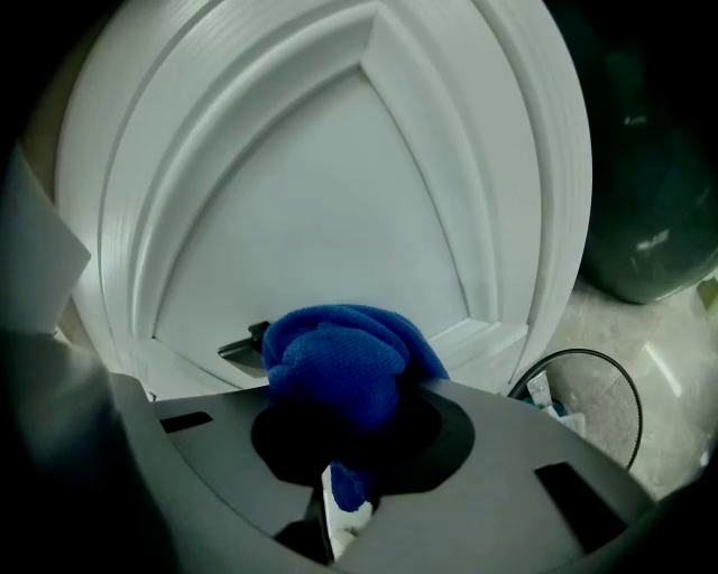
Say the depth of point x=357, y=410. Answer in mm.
Around 59 mm.
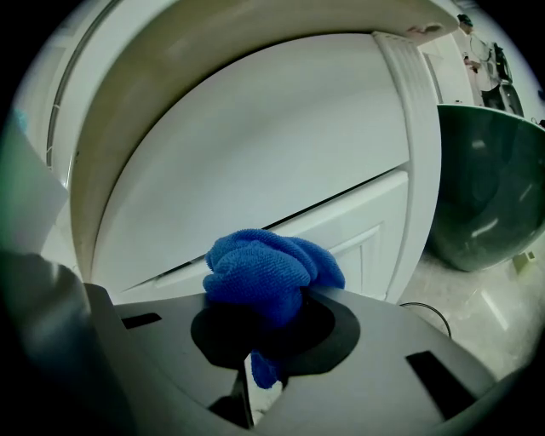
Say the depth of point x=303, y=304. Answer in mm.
Around 73 mm.
